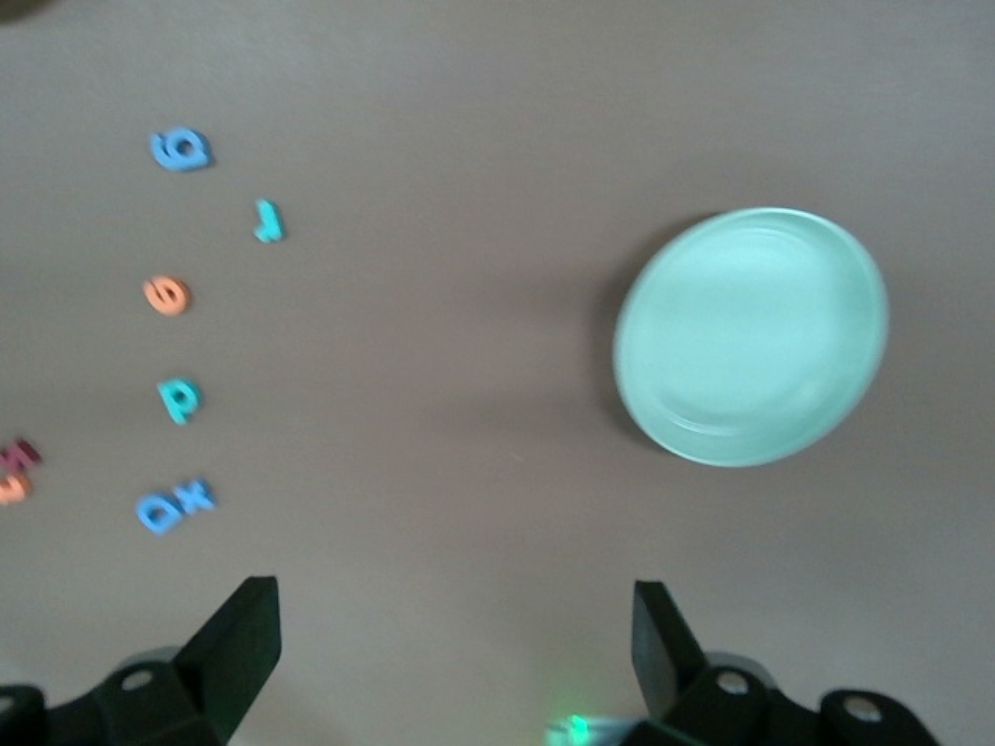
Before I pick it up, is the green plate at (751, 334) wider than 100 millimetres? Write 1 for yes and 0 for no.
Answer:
1
